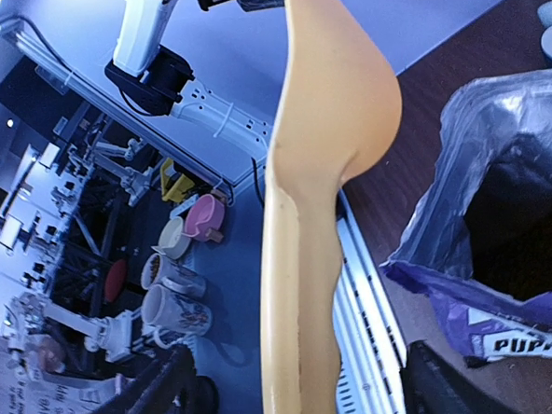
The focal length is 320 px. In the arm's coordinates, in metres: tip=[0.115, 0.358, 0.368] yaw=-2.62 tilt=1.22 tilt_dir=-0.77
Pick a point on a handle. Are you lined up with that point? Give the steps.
Handle: at (302, 255)
Going straight down, the gripper lands at: (299, 362)
Offset right in the image ≈ 0.018 m
Offset up in the image ≈ 0.024 m
Image right, in the arm's axes = (cos(yaw), sin(yaw)) = (cos(-2.62), sin(-2.62)) = (-0.867, -0.498)
Image up, in the arm's axes = (-sin(yaw), cos(yaw)) = (0.498, -0.867)
Move = offset right · image right + offset up · image up = 0.018 · (-0.867, -0.498) + 0.024 · (0.498, -0.867) = (-0.004, -0.030) m
Goal = tip + move = (0.115, 0.358) + (-0.004, -0.030) = (0.111, 0.328) m
Distance to move = √((-0.004)² + (-0.030)²) = 0.030 m
Lined up (within 0.02 m)? 0.030 ≥ 0.02, so no
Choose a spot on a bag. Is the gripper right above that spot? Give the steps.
Bag: at (514, 157)
Going straight down, the gripper lands at: (299, 362)
Offset right in the image ≈ 0.108 m
Offset up in the image ≈ 0.114 m
Image right, in the arm's axes = (cos(yaw), sin(yaw)) = (cos(-2.62), sin(-2.62)) = (-0.867, -0.498)
Image up, in the arm's axes = (-sin(yaw), cos(yaw)) = (0.498, -0.867)
Move = offset right · image right + offset up · image up = 0.108 · (-0.867, -0.498) + 0.114 · (0.498, -0.867) = (-0.037, -0.153) m
Goal = tip + move = (0.115, 0.358) + (-0.037, -0.153) = (0.078, 0.205) m
Distance to move = √((-0.037)² + (-0.153)²) = 0.157 m
Lined up (within 0.02 m)? 0.157 ≥ 0.02, so no
